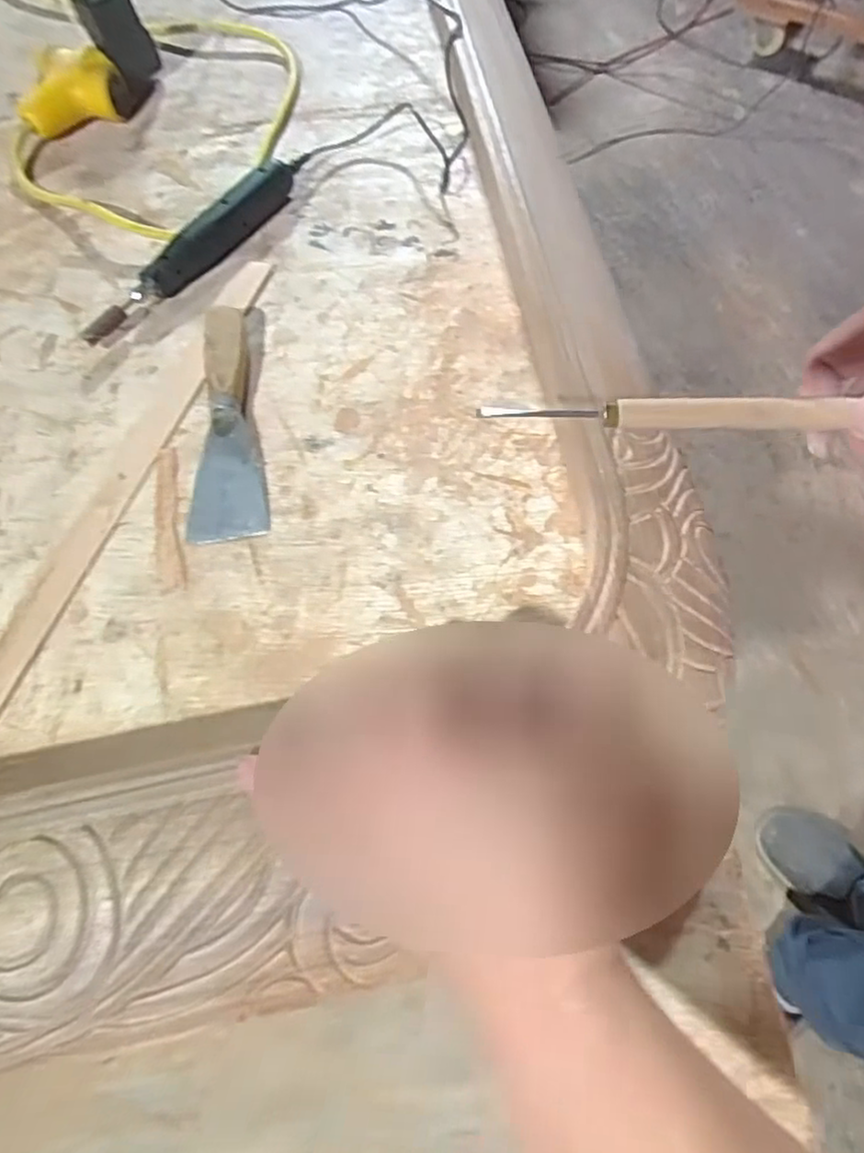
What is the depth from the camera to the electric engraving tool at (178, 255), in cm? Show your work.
Edge pixels: (84, 342), (297, 163)
Physical size across the view ~ 20.0 cm
Size in the image = sqrt((297 - 84)**2 + (342 - 163)**2) = 278 px
Focal length ~ 680 px
Distance = focal length * physical size / size in the image = 680 * 20.0 / 278 = 48.9 cm
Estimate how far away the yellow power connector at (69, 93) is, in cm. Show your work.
Edge pixels: (17, 111), (118, 112)
Physical size across the view ~ 8.6 cm
Size in the image = sqrt((118 - 17)**2 + (112 - 111)**2) = 101 px
Distance = focal length * physical size / size in the image = 680 * 8.6 / 101 = 57.9 cm
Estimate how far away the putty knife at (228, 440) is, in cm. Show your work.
Edge pixels: (228, 306), (228, 541)
Physical size across the view ~ 14.4 cm
Size in the image = 541 - 306 = 235 px
Distance = focal length * physical size / size in the image = 680 * 14.4 / 235 = 41.7 cm
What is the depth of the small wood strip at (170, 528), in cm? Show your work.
Edge pixels: (162, 452), (173, 591)
Physical size across the view ~ 8.0 cm
Size in the image = sqrt((173 - 162)**2 + (591 - 452)**2) = 139 px
Distance = focal length * physical size / size in the image = 680 * 8.0 / 139 = 39.1 cm
